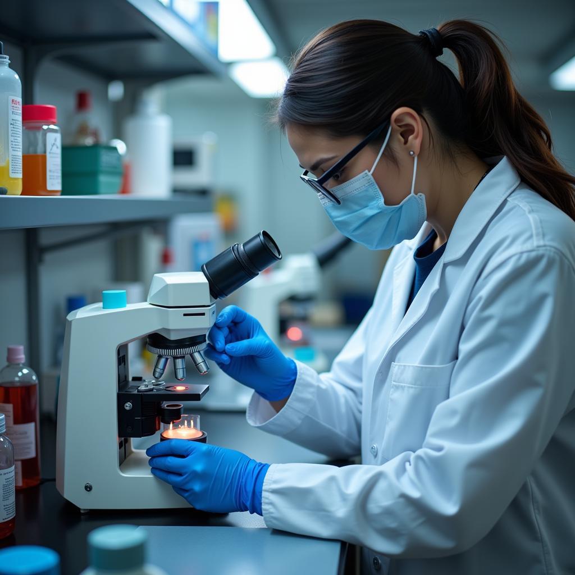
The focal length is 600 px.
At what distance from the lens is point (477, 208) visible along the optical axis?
1.06 m

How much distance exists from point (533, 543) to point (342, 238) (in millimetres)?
1348

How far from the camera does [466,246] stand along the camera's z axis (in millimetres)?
1047

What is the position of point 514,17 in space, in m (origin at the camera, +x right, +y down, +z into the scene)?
(1.16, -1.39, 3.09)

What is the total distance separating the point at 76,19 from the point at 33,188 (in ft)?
1.46

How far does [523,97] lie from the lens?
3.78 ft

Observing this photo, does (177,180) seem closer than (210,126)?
Yes

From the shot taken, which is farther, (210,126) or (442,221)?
(210,126)

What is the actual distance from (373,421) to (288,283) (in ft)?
4.22

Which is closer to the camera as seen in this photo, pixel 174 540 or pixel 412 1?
pixel 174 540

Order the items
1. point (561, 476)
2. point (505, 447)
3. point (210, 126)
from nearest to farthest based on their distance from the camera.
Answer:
point (505, 447) < point (561, 476) < point (210, 126)

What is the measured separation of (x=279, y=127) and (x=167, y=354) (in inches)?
19.0

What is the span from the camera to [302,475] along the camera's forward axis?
3.26 feet

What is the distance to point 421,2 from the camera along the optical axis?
9.52ft

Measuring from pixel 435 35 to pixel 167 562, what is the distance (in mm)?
1027

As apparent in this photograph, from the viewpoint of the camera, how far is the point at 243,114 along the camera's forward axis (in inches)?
215

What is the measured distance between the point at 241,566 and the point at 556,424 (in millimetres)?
512

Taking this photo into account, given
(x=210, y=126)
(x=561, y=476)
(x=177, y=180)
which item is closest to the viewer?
(x=561, y=476)

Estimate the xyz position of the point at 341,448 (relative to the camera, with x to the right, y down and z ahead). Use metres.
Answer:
(0.12, 0.36, 1.34)

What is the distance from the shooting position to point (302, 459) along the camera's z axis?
135 cm

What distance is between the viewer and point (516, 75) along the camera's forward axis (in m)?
1.20

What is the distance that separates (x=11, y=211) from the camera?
0.88 m

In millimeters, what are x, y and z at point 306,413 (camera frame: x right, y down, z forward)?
(41, 271, 1303)
